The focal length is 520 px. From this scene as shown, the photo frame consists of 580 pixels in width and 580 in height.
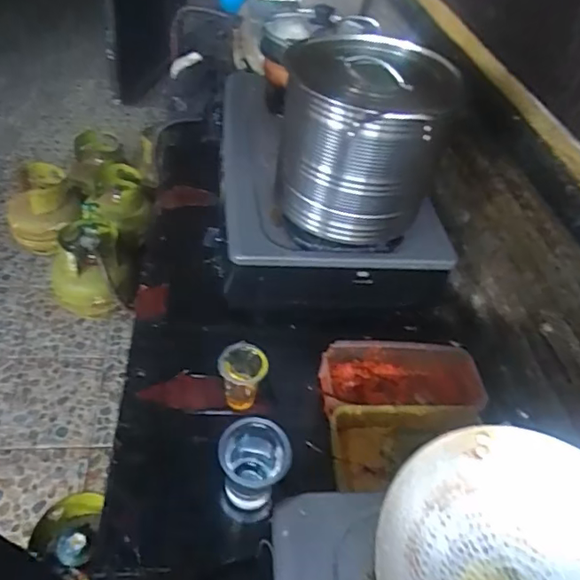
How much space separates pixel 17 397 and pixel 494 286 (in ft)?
4.23

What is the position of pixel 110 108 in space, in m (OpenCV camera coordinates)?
(-0.892, -0.901, 2.495)

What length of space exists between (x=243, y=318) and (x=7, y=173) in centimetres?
168.3

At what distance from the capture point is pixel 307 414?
2.834ft

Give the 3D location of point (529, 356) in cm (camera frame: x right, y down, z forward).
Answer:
(41.0, 11.2, 92.3)

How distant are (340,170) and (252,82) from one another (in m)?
0.70

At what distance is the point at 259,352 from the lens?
0.81 meters

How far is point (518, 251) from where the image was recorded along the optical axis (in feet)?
3.10

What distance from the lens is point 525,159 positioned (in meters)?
0.91

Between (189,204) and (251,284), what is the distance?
0.35 meters

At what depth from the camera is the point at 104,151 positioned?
198.1 cm

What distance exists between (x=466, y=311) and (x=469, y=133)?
0.37 metres

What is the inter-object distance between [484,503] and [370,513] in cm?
12.0

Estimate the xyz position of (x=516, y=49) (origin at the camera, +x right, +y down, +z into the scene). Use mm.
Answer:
(448, -477, 1015)

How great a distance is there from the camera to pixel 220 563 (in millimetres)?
686

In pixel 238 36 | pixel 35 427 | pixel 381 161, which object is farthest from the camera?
pixel 238 36

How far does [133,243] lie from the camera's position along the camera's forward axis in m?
1.73

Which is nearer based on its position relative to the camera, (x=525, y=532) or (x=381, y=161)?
(x=525, y=532)

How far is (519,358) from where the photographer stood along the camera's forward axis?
0.95 metres

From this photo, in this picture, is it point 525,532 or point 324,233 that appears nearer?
point 525,532

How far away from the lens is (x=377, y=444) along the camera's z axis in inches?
32.39

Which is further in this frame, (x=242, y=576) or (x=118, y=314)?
(x=118, y=314)

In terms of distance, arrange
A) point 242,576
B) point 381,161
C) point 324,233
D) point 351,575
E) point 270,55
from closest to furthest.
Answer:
point 351,575 < point 242,576 < point 381,161 < point 324,233 < point 270,55
